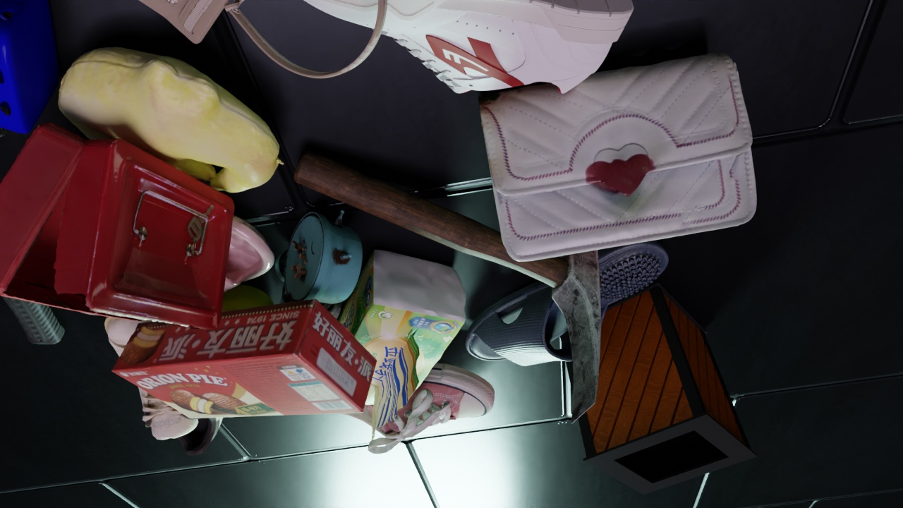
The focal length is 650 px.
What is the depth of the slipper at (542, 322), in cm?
72.7
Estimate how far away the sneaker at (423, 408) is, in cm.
83.9
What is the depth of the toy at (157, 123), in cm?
50.6
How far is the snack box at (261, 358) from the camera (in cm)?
63.6
